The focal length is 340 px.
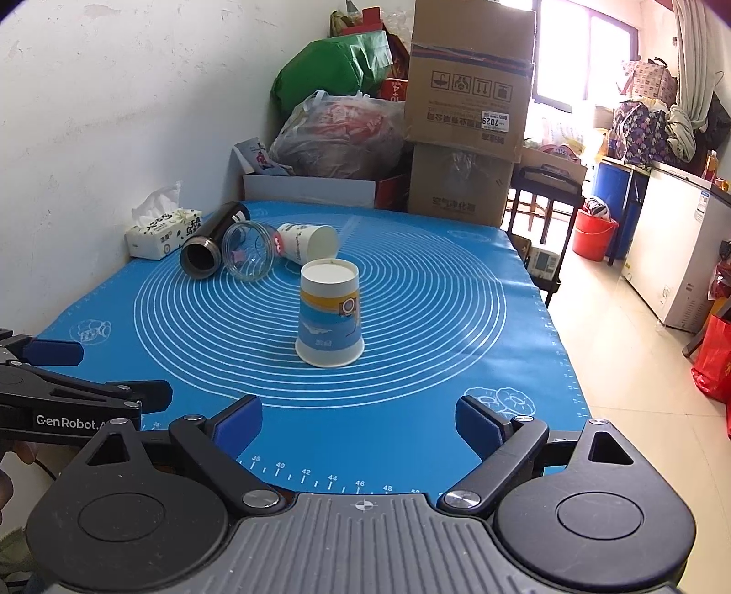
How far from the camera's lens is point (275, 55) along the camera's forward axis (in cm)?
79.4

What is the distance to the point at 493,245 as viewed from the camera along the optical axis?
646mm

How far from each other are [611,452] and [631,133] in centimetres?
247.7

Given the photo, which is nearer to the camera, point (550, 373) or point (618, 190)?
point (550, 373)

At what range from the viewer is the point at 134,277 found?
455mm

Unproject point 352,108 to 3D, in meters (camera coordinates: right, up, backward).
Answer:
(-0.037, 0.552, -0.763)

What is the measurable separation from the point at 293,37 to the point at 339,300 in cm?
112.3

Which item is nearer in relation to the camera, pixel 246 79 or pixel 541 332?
pixel 541 332

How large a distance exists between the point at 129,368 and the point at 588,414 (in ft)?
1.55

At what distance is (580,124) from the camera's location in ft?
2.21

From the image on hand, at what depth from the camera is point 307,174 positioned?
800 mm

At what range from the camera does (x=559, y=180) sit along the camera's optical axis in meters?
0.72

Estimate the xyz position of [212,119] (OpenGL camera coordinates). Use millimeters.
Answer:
(-363, 472, -641)

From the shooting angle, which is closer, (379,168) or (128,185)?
(128,185)

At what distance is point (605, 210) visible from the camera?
1.85 m

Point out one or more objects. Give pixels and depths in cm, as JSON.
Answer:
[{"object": "blue mat", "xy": [457, 320], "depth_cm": 40.7}]

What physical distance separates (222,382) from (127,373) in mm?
112

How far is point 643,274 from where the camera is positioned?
160.6cm
